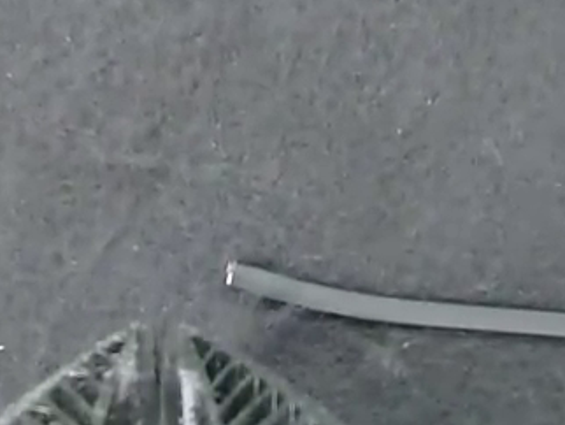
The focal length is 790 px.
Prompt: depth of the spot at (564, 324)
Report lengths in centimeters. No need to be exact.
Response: The camera is 15 cm from the spot at (564, 324).

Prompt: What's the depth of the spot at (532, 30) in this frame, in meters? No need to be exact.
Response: I'd estimate 0.15 m.

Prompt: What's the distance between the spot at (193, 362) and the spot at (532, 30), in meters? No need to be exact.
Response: Roughly 0.09 m.

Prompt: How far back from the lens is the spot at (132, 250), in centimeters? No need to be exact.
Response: It's about 15 cm away.

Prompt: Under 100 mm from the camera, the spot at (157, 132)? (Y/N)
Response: N

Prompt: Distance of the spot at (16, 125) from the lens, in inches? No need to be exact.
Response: 6 in from the camera.

